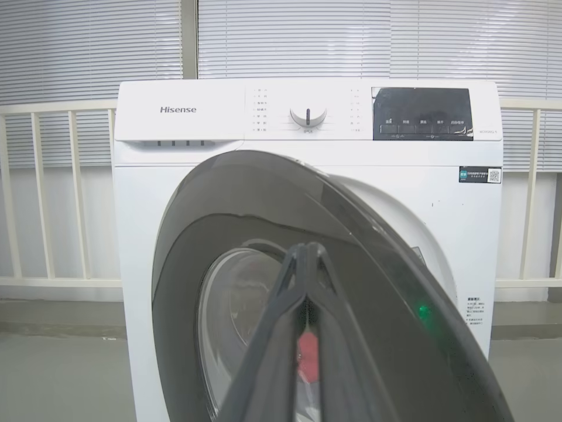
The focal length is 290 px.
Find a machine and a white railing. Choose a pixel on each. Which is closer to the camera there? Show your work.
Machine: at (336, 169), depth ~ 42.4 cm
White railing: at (538, 106), depth ~ 116.7 cm
Depths: 42.4 < 116.7
Answer: machine
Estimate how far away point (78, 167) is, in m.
1.169
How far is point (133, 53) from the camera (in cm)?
116.4
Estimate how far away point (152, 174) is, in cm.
42.9
